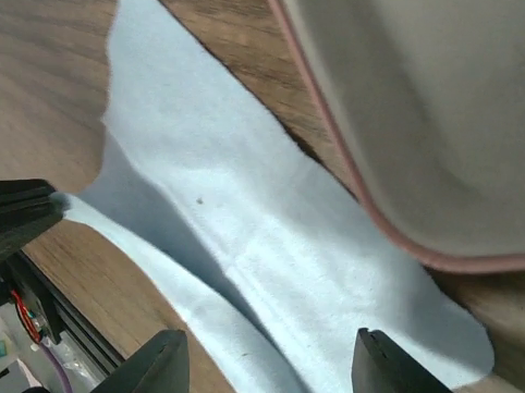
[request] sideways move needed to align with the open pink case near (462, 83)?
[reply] 3.0 centimetres right
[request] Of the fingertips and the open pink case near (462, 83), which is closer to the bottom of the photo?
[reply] the fingertips
